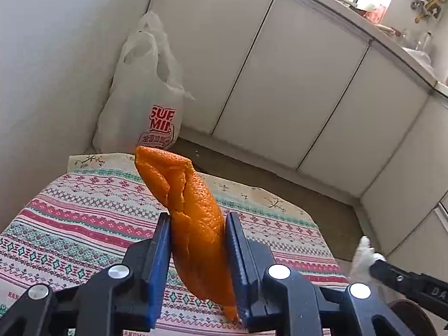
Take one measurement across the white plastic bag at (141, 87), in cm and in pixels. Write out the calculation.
Real size ≈ 23.7 cm
Edge pixels: (113, 78), (183, 101)
Size in the image = √((183 - 113)² + (101 - 78)²) = 74 px
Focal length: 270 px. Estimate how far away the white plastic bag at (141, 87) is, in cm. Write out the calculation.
Depth = focal length · real size / size in the image = 270 · 23.7 / 74 = 86.5 cm
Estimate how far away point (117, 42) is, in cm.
73.1
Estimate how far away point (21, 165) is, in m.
0.475
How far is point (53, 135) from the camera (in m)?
0.579
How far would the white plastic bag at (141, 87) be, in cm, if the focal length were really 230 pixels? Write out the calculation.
Depth = focal length · real size / size in the image = 230 · 23.7 / 74 = 73.7 cm
